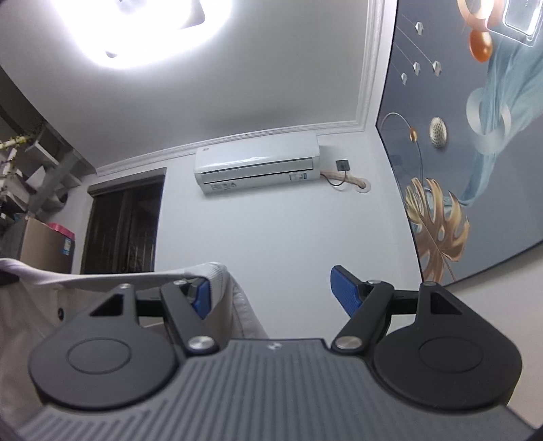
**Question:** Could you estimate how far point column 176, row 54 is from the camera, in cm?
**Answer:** 109.6 centimeters

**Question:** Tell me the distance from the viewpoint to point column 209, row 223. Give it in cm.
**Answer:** 159.0 centimeters

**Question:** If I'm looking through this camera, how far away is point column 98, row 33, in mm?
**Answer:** 808 millimeters

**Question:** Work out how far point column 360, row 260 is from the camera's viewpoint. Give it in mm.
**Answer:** 1383 millimeters

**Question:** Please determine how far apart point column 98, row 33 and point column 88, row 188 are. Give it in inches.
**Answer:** 61.5 inches

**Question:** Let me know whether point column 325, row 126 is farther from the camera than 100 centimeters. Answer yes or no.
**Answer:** yes

